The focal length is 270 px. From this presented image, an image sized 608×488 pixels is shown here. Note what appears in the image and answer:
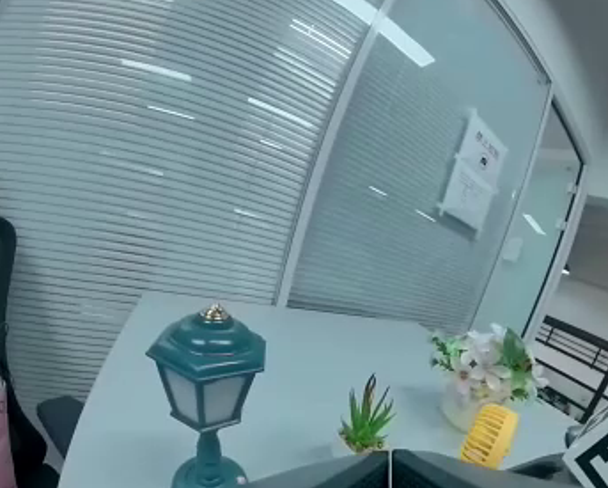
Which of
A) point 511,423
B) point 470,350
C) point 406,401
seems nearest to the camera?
point 511,423

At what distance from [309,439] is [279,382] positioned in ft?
0.448

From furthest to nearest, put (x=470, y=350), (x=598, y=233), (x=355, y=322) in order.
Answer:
(x=598, y=233)
(x=355, y=322)
(x=470, y=350)

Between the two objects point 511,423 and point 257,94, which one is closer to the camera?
point 511,423

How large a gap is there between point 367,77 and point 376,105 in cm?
9.7

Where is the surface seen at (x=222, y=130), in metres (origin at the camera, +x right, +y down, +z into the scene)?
(-0.221, -0.302, 0.748)

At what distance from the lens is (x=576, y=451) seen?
0.080 m

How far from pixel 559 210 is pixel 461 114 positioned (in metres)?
1.427

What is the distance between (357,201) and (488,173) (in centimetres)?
71.4

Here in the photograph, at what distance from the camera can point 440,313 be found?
3.712ft

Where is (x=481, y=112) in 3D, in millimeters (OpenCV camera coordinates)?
(726, -640, 1029)

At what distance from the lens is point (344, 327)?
778 mm

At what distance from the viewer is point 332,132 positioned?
0.825m

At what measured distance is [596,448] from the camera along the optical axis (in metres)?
0.070

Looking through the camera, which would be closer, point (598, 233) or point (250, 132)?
point (250, 132)

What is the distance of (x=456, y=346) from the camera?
36.8cm

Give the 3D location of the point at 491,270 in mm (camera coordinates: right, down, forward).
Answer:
(1004, 95, 1225)

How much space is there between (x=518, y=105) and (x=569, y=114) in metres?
0.738

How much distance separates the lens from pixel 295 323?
719 mm

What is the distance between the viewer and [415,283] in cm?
104.6

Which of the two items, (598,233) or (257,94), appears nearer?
(257,94)

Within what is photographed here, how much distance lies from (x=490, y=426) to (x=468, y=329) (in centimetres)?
136.0

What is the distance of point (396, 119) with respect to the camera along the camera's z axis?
908 mm
